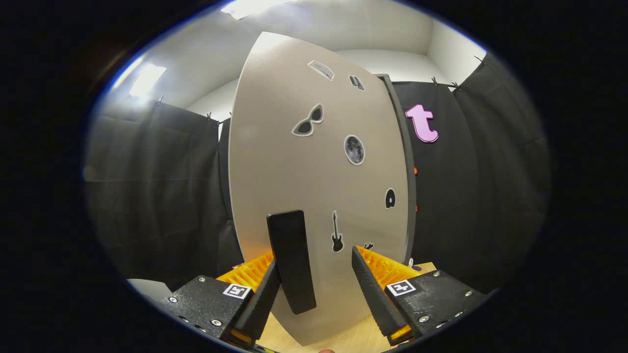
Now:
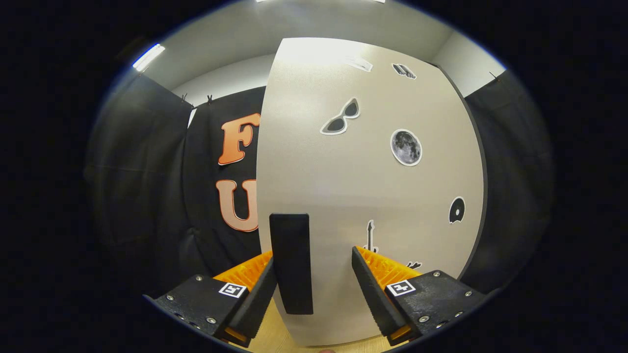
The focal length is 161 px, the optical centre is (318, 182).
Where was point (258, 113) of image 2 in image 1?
hidden
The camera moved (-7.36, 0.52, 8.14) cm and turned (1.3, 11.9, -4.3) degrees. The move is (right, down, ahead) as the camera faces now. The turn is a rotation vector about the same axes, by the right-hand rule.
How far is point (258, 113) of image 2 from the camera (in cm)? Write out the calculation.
Same point in image 1: hidden, so can't triangulate
Estimated depth ≈ 89.8 cm
